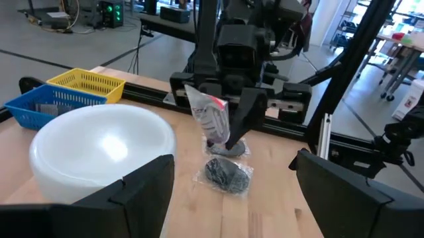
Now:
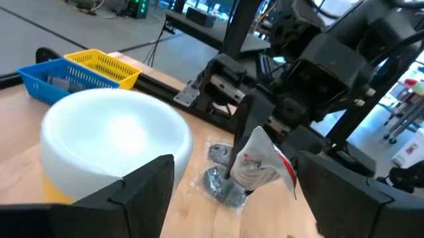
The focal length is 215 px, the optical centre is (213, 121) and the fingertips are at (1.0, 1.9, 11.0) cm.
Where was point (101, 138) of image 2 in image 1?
[89, 154]
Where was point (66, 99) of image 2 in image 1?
[51, 123]
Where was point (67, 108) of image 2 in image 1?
[52, 131]
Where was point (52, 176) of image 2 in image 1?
[49, 196]
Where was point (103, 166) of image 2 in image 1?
[93, 179]
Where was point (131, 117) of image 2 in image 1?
[115, 128]
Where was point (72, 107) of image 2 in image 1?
[58, 129]
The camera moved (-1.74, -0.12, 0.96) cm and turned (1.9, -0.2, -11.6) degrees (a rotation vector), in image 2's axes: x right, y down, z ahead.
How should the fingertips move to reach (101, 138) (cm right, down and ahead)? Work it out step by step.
In image 1: (89, 154)
Lens distortion: small, but there's too little parallax to triangulate reliably
Estimated depth ~ 14.4 cm
Right of the camera = (x - centre x) * depth / focal length = (101 - 213) * 14.4 / 215 = -7.5 cm
Down from the camera = (y - centre y) * depth / focal length = (138 - 121) * 14.4 / 215 = 1.1 cm
From the fingertips = (right, down, depth) - fingertips = (-7.5, 1.1, 14.4) - (1.0, 1.9, 11.0) = (-8.5, -0.8, 3.4) cm
Between the fingers? no
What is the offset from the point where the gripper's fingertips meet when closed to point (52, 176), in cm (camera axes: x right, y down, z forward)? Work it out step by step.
In image 1: (49, 196)
Lens distortion: small
Corrected for the turn = (49, 196) rotated by (-1.9, 0.2, 11.6) degrees = (36, 169)
Shift in x = 36 - 52 = -16 px
Pixels from centre = 36 - 213 = -177 px
Depth = (focal length * move right - pixels from centre * move ahead) / shift = (215 * (-1.74) - (-177) * 0.96) / (-16) = (-374.1 - (-169.92)) / (-16) = -204.18 / (-16) = 12.8 cm
Right of the camera ~ -9.7 cm
Down from the camera ~ 3.4 cm
From the fingertips = (right, down, depth) - fingertips = (-9.7, 3.4, 12.8) - (1.0, 1.9, 11.0) = (-10.7, 1.5, 1.8) cm
Between the fingers? no
